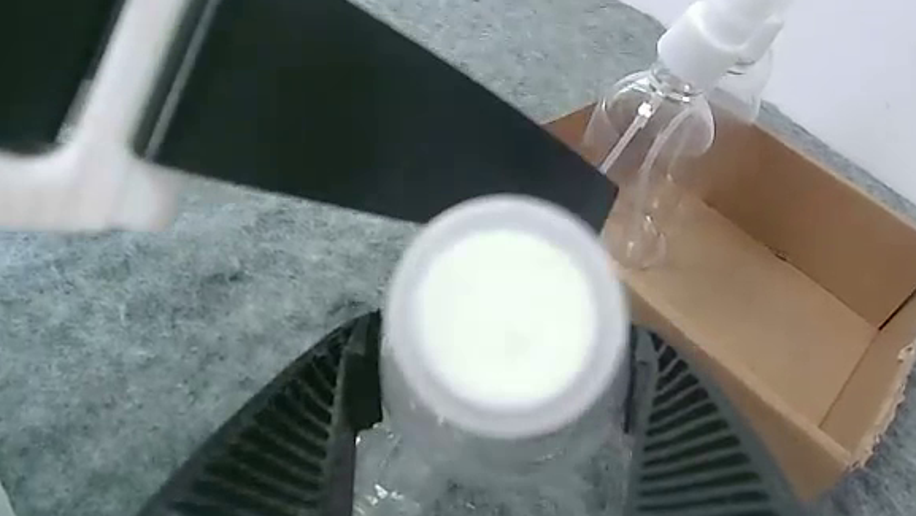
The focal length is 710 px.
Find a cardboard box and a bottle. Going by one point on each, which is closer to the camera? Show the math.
Cardboard box: at (794, 284), depth ≈ 36.5 cm
Bottle: at (505, 324), depth ≈ 11.3 cm
Comparison: 11.3 < 36.5
Closer to the camera: bottle
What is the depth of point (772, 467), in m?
0.090
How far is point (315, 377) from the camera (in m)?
0.109
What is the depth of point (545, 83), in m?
0.463
